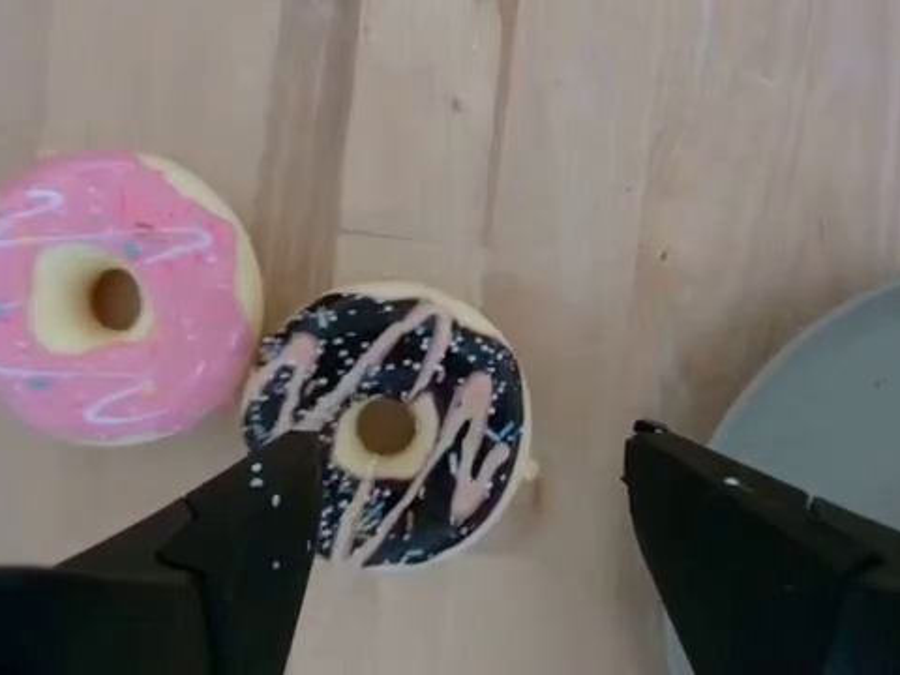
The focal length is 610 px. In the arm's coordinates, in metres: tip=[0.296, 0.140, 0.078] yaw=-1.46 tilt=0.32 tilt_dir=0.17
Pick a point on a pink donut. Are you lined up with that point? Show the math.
Pink donut: pixel (109, 299)
Spot straight below the gripper: (459, 401)
Offset right in the picture ≈ -0.100 m
Offset up in the picture ≈ 0.028 m
Picture right, in the arm's axes = (cos(yaw), sin(yaw)) = (cos(-1.46), sin(-1.46)) = (0.111, -0.994)
Picture up, in the arm's axes = (-sin(yaw), cos(yaw)) = (0.994, 0.111)
Move = offset right * picture right + offset up * picture up = -0.100 * (0.111, -0.994) + 0.028 * (0.994, 0.111) = (0.017, 0.103) m
Target = tip + move = (0.296, 0.140) + (0.017, 0.103) = (0.313, 0.243) m
Length of the move = sqrt(0.017^2 + 0.103^2) = 0.104 m
Lined up (within 0.02 m)? 0.104 >= 0.02, so no
